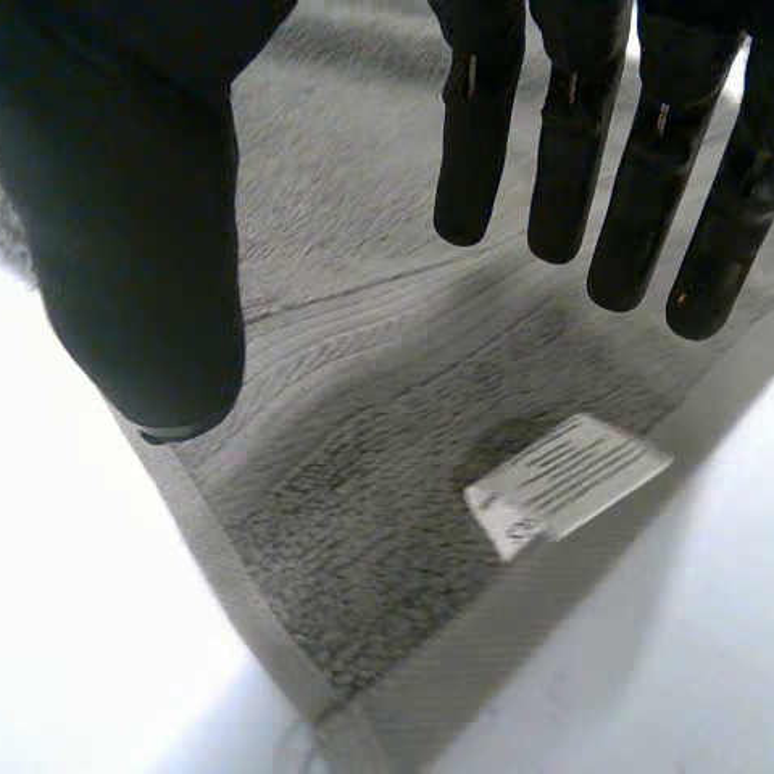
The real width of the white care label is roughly 2.7 centimeters.
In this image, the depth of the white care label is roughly 18.2 centimeters.
